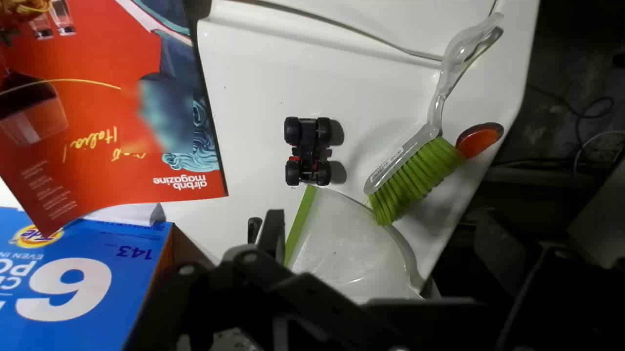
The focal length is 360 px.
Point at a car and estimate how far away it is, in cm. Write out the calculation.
Pixel: (307, 151)
Endpoints: (307, 118), (307, 182)
Apparent size = 182 − 118 = 64 px
Actual size ≈ 8.0 cm
Distance = focal length × actual size / apparent size = 360 × 8.0 / 64 = 45.0 cm
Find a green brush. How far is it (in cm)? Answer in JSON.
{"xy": [415, 177], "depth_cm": 45.4}
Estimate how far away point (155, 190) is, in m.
0.47
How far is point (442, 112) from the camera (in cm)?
43.6
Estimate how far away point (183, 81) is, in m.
0.40
